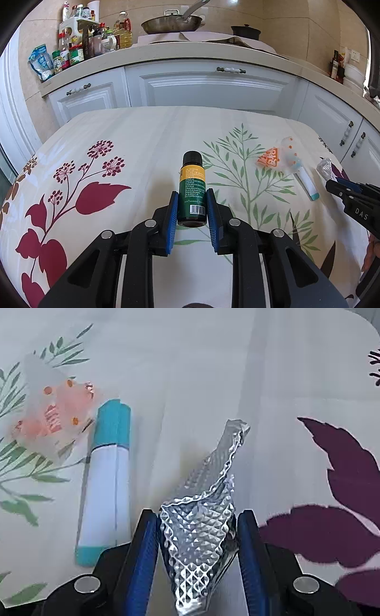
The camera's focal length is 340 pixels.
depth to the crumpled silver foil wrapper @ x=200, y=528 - 11.8 centimeters
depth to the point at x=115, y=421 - 17.2 centimeters
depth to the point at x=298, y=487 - 15.3 centimeters
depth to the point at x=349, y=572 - 12.4 centimeters
